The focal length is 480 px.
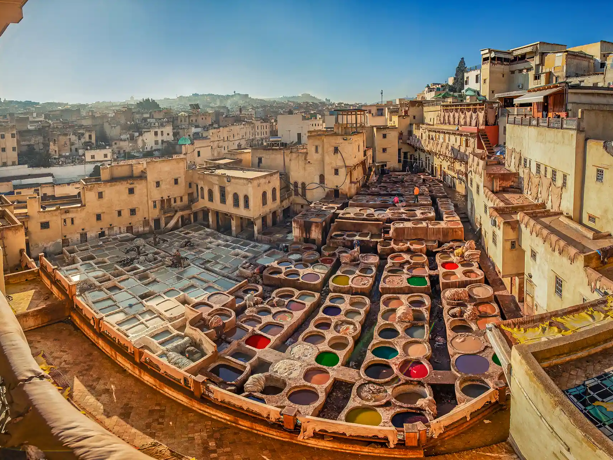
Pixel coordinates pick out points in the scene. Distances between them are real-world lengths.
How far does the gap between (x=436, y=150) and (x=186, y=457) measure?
39261mm

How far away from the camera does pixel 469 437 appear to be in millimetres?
12090

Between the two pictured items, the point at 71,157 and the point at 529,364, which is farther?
the point at 71,157

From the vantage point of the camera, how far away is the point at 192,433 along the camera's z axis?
12.5 metres

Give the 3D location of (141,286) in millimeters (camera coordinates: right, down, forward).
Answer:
(-9235, 3165, 26619)

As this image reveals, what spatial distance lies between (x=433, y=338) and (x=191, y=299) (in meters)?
12.0

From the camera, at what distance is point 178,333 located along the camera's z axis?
2085cm

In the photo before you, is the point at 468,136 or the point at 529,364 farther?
the point at 468,136

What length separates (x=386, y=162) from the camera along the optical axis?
51615 mm

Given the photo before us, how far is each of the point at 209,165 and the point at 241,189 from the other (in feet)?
28.2

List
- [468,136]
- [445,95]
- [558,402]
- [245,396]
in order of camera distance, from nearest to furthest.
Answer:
[558,402], [245,396], [468,136], [445,95]

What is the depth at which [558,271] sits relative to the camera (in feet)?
52.0

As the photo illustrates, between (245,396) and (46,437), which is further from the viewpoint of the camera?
(245,396)

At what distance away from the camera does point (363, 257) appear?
28.3 meters

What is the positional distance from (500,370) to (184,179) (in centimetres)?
2952

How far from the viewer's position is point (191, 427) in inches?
501

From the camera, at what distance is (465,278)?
76.9ft

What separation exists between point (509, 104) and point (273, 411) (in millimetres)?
33215

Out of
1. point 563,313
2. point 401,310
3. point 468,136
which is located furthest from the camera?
point 468,136

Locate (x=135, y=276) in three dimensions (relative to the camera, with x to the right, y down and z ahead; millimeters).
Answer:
(-10167, 2763, 28261)

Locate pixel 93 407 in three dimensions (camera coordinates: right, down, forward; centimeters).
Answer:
(-520, 434, 1162)

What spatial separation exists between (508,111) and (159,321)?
28322 millimetres

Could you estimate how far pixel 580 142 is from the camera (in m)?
18.2
